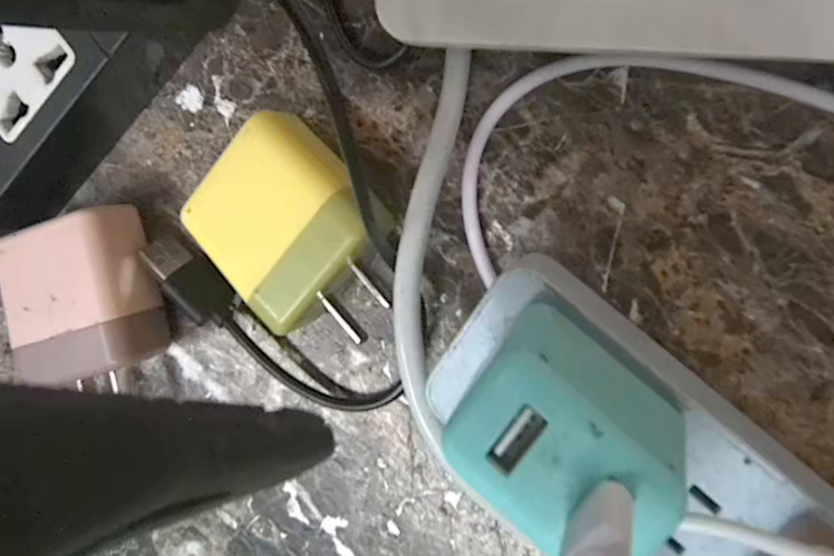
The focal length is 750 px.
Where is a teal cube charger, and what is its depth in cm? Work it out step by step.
Location: (564, 419)
Edges: (510, 523), (641, 372)
Size in the image = sqrt((641 - 510)**2 + (523 - 372)**2) = 200 px
True size ~ 3.5 cm
Depth = focal length * true size / size in the image = 750 * 3.5 / 200 = 13.1 cm
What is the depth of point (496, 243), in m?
0.210
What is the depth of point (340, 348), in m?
0.225
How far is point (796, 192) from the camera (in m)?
0.189
